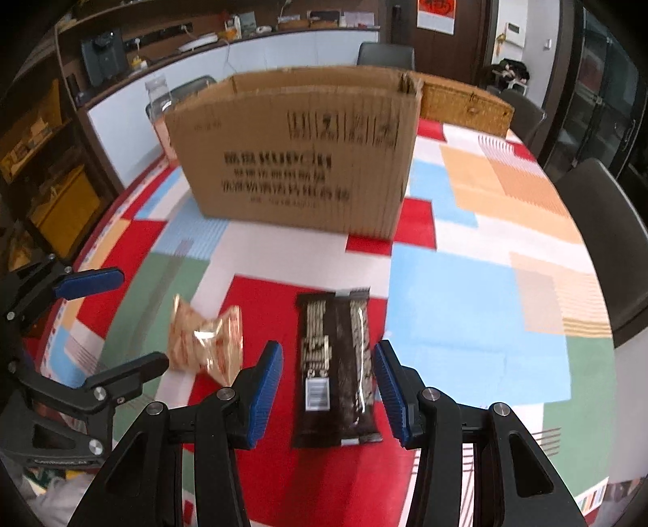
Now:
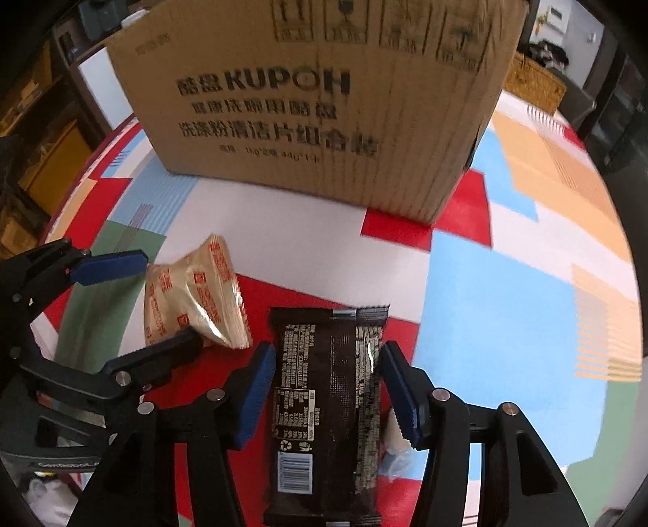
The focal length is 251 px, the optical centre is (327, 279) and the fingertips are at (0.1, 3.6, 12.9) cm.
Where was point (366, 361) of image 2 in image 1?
[358, 318]
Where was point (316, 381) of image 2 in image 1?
[327, 332]
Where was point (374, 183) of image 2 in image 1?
[350, 217]
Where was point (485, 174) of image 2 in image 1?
[432, 201]
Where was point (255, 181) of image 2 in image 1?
[275, 221]
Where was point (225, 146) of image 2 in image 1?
[254, 198]
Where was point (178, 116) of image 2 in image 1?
[222, 177]
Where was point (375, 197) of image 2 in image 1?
[352, 226]
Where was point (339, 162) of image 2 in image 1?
[329, 207]
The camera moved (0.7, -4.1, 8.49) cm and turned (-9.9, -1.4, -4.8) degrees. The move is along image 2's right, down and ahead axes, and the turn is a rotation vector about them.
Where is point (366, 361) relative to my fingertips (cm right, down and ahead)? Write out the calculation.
Same point in image 1: (358, 318)
Lens distortion: small
With the camera's turn undone = (358, 318) rotated by (9.9, 1.4, 4.8) degrees = (362, 277)
Shift in y = 277 - 361 = -84 px
Pixels from centre = 277 - 279 = -2 px
Depth = (focal length · move down - pixels from centre · move ahead) / shift = (251 · (-4.1) - (-2) · 8.49) / (-84) = (-1029.1 - (-16.98)) / (-84) = -1012.12 / (-84) = 12.0 cm
Right of the camera ≈ 2.0 cm
Down from the camera ≈ 4.1 cm
From the fingertips = (right, down, depth) - fingertips = (2.0, 4.1, 12.0) - (0.1, 3.6, 12.9) = (1.9, 0.5, -0.9) cm
If I closed now, would that point be between the fingertips? yes
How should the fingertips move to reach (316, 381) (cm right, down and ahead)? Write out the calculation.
Same point in image 1: (327, 332)
Lens distortion: small
With the camera's turn undone = (327, 332) rotated by (9.9, 1.4, 4.8) degrees = (331, 288)
Shift in y = 288 - 381 = -93 px
Pixels from centre = 288 - 279 = 9 px
Depth = (focal length · move down - pixels from centre · move ahead) / shift = (251 · (-4.1) - 9 · 8.49) / (-93) = (-1029.1 - 76.41) / (-93) = -1105.51 / (-93) = 11.9 cm
Right of the camera ≈ -0.6 cm
Down from the camera ≈ 5.1 cm
From the fingertips = (right, down, depth) - fingertips = (-0.6, 5.1, 11.9) - (0.1, 3.6, 12.9) = (-0.7, 1.5, -1.0) cm
If I closed now, would that point be between the fingertips? maybe
